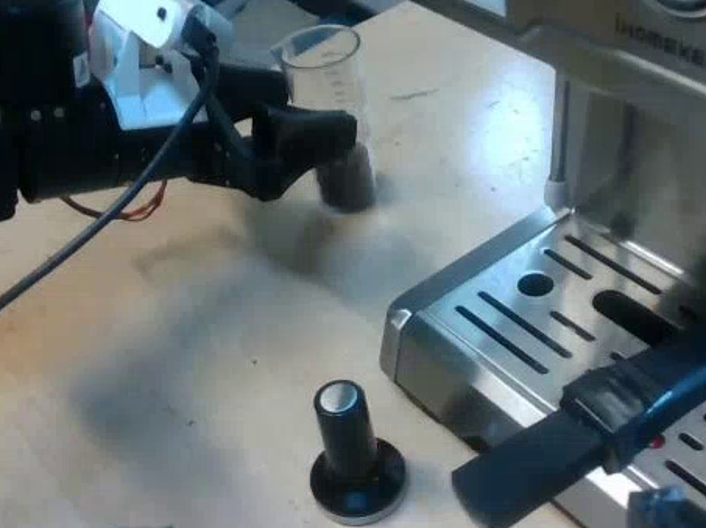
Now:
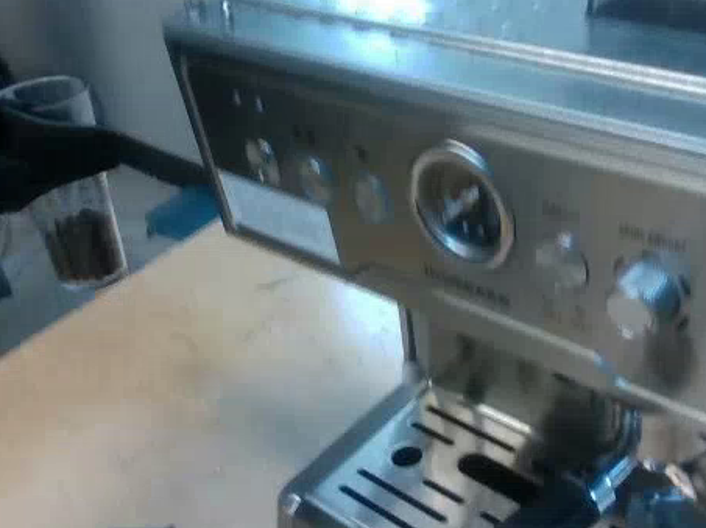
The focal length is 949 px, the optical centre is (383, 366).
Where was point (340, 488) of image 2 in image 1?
[457, 308]
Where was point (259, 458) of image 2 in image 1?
[371, 274]
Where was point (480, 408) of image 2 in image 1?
[627, 245]
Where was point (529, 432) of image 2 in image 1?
[680, 275]
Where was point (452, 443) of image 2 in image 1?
[589, 277]
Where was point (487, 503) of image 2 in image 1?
[618, 344]
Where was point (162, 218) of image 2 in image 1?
hidden
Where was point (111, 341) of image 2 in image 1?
hidden
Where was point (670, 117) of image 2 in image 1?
out of view
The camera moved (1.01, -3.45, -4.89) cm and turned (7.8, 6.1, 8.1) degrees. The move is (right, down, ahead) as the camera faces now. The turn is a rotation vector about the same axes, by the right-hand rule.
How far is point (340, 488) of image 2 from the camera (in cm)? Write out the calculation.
In image 1: (457, 308)
Lens distortion: small
With the camera's turn undone = (457, 308) rotated by (-7.8, -6.1, -8.1) degrees = (356, 434)
Shift in y = 434 - 488 = -54 px
Pixels from centre = 434 - 366 = 68 px
Depth = (focal length · move down - pixels from centre · move ahead) / shift = (949 · (-3.45) - 68 · (-4.89)) / (-54) = (-3274.05 - (-332.52)) / (-54) = -2941.53 / (-54) = 54.5 cm
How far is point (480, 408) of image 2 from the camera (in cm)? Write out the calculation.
In image 1: (627, 245)
Lens distortion: small
With the camera's turn undone = (627, 245) rotated by (-7.8, -6.1, -8.1) degrees = (510, 351)
Shift in y = 351 - 408 = -57 px
Pixels from centre = 351 - 366 = -15 px
Depth = (focal length · move down - pixels from centre · move ahead) / shift = (949 · (-3.45) - (-15) · (-4.89)) / (-57) = (-3274.05 - 73.35) / (-57) = -3347.4 / (-57) = 58.7 cm
